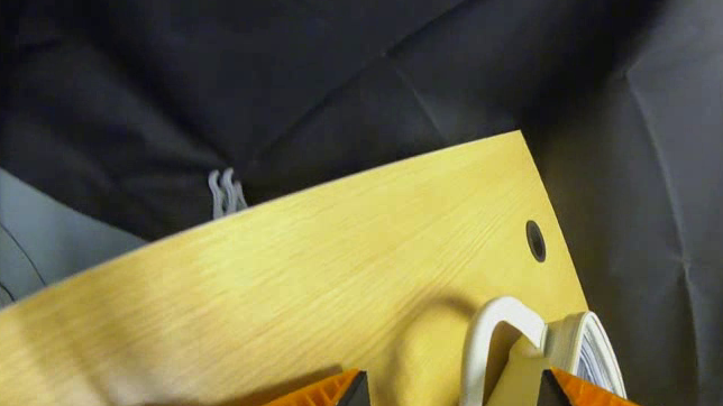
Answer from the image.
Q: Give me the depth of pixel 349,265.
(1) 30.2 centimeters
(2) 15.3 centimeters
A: (2)
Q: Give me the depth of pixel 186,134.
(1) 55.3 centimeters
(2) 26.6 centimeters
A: (1)
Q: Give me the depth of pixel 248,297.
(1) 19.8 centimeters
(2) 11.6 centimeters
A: (2)
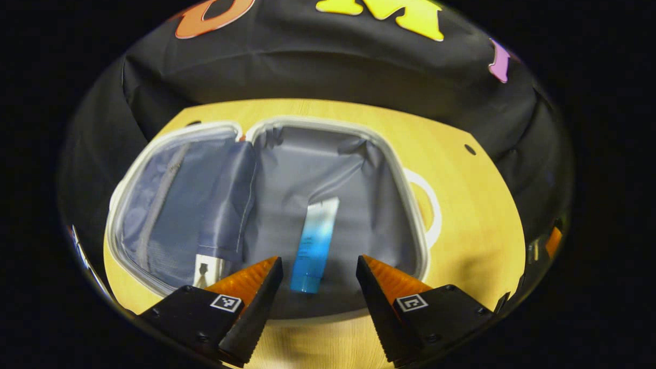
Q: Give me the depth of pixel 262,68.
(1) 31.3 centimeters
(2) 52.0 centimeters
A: (1)
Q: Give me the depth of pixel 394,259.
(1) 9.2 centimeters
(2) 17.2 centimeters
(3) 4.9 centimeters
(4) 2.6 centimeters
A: (2)
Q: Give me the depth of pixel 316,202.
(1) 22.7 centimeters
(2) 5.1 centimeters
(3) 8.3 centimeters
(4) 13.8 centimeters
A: (1)
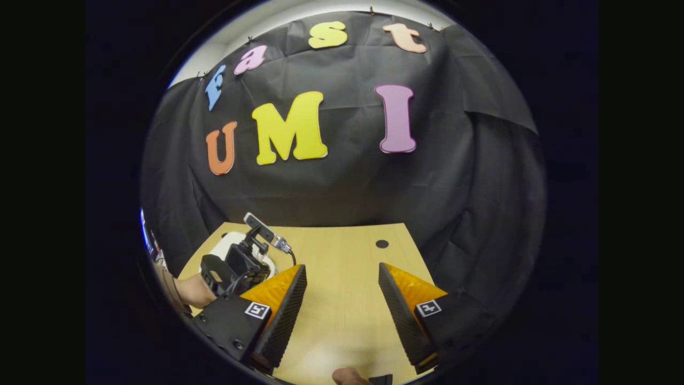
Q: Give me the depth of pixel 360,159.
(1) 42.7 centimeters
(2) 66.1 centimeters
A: (2)
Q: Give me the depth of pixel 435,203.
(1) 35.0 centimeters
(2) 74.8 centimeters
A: (2)
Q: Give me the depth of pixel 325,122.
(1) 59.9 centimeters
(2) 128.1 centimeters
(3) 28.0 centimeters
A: (1)
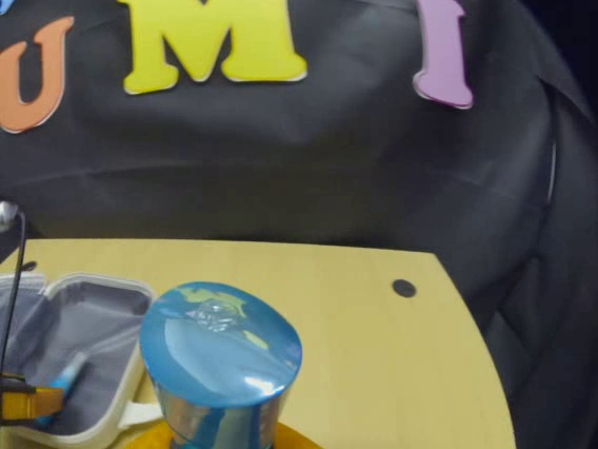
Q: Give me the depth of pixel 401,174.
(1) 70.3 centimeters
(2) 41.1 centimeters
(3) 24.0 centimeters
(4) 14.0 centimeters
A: (1)
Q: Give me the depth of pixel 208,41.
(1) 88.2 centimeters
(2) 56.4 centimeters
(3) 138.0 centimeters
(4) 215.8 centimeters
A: (2)
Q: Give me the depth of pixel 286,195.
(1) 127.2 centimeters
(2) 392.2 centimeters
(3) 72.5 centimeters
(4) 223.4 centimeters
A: (3)
